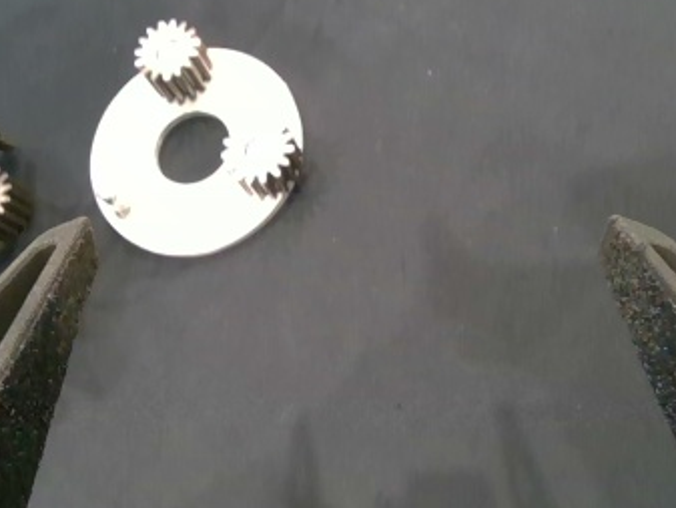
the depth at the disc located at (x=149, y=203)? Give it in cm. 39 cm
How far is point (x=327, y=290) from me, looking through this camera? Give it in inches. 15 in
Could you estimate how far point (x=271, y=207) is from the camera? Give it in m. 0.38 m
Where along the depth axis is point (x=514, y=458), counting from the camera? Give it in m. 0.33 m
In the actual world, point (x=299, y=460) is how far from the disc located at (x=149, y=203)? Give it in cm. 18 cm
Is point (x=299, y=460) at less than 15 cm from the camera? no
